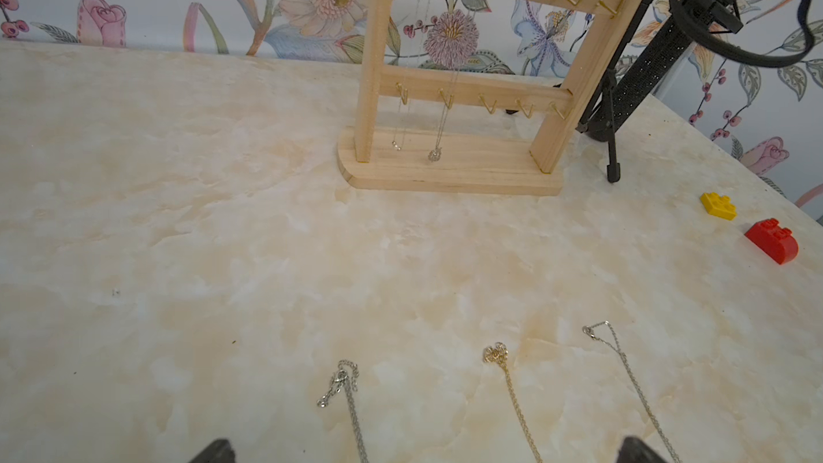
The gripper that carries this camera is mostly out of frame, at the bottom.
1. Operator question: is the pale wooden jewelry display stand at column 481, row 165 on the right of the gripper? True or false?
True
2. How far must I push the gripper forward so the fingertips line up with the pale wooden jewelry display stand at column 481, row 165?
34.9 centimetres
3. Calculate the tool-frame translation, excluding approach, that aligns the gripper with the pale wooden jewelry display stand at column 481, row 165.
5.8 centimetres to the right, then 3.3 centimetres down
